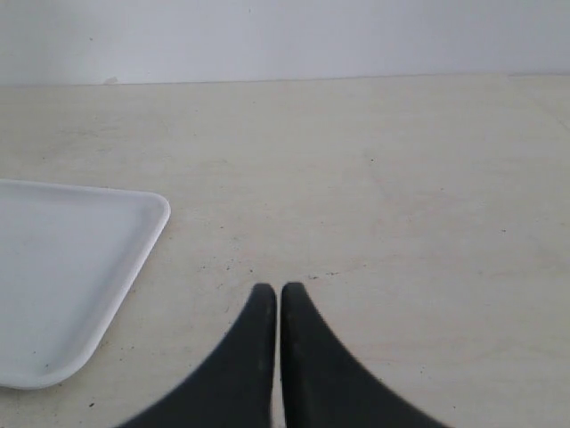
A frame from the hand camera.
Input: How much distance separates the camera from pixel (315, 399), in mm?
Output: 66mm
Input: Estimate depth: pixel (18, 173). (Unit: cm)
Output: 46.4cm
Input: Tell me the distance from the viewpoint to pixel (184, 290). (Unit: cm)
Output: 33.5cm
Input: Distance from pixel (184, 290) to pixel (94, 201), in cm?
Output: 14.8cm
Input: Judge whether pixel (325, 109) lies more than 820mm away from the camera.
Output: no
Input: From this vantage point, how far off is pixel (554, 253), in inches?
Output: 14.2in
